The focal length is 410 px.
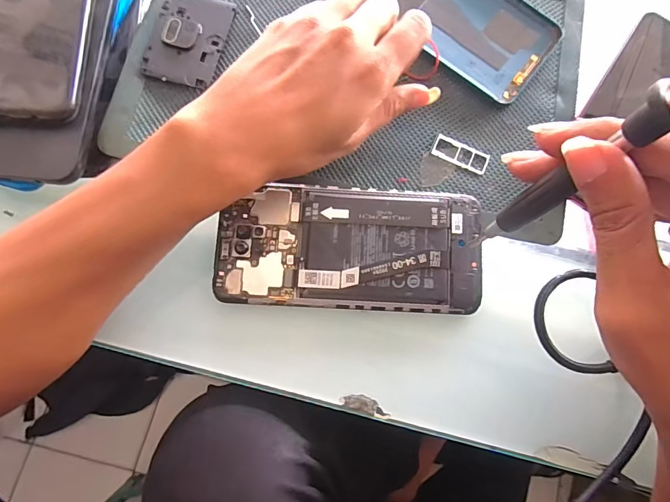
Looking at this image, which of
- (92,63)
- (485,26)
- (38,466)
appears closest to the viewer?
(92,63)

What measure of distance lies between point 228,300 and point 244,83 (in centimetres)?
12.1

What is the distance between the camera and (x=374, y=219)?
25.1cm

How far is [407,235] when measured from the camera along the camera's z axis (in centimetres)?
24.9

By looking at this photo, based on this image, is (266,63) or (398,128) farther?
(398,128)

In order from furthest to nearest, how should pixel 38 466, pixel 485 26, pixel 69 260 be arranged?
pixel 38 466 → pixel 485 26 → pixel 69 260

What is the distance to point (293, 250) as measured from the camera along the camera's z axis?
0.823 ft

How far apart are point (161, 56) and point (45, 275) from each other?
15.8 centimetres

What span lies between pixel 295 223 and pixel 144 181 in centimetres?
8.5

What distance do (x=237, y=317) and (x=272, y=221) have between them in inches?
3.17

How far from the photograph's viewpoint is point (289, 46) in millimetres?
211

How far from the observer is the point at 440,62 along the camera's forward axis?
0.275m

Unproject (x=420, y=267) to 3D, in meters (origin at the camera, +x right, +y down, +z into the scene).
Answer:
(0.051, 0.010, 0.245)

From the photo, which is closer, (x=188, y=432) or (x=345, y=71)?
(x=345, y=71)

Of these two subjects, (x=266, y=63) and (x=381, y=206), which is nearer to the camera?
(x=266, y=63)

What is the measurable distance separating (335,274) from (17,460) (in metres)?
1.387

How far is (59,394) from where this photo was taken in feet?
4.063

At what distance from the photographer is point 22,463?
1.183 meters

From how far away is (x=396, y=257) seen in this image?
246 millimetres

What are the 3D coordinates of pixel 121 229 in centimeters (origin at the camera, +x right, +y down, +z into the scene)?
(-10.0, -1.0, 20.1)

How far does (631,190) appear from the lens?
0.413 ft

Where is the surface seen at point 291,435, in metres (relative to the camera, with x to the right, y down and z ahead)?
(-0.024, 0.104, 0.235)

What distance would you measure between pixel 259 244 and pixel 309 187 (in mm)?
46
